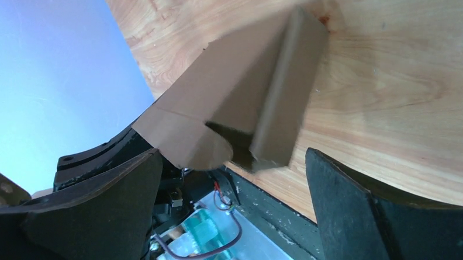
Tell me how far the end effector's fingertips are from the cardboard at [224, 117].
The fingertips are 32 millimetres from the cardboard at [224, 117].
